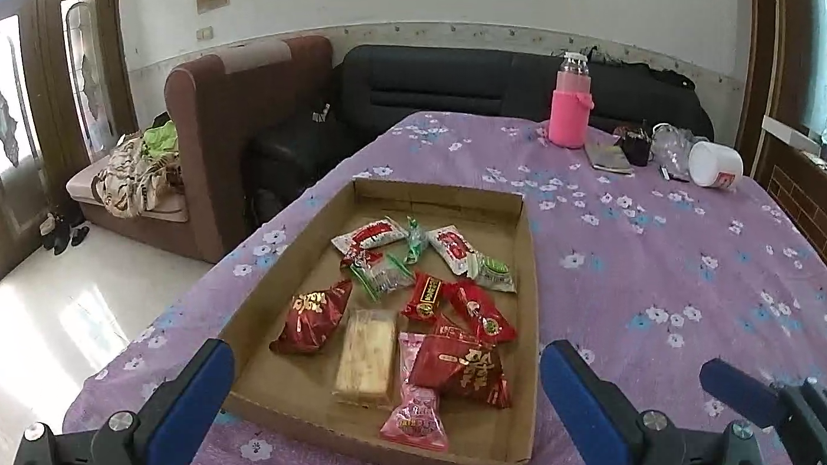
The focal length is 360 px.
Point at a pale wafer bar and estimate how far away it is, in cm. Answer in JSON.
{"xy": [366, 356], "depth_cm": 24.3}
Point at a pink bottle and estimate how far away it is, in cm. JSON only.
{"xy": [569, 105], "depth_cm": 59.2}
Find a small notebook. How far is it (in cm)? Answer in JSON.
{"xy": [607, 158], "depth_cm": 57.5}
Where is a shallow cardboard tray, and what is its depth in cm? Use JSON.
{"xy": [274, 311], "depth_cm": 28.7}
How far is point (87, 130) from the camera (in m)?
2.092
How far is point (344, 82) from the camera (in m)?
1.668
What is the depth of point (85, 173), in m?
1.775
